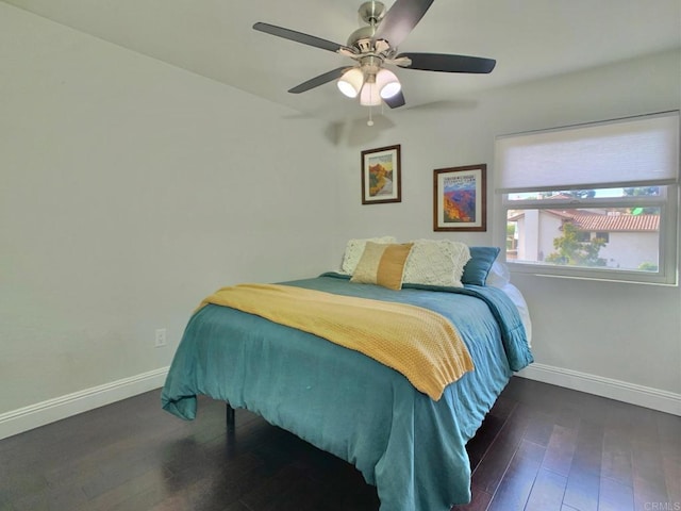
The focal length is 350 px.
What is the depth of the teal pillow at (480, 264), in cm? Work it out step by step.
Opposite edges: (485, 246), (474, 285)
Real span ≈ 30.0 cm
Apparent span = sqrt((485 - 474)^2 + (285 - 246)^2) = 41 px
Depth = focal length * real span / apparent span = 350 * 30.0 / 41 = 256.1 cm
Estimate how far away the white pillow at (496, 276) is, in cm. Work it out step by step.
Opposite edges: (498, 260), (498, 288)
Real span ≈ 20.7 cm
Apparent span = 288 - 260 = 28 px
Depth = focal length * real span / apparent span = 350 * 20.7 / 28 = 258.8 cm
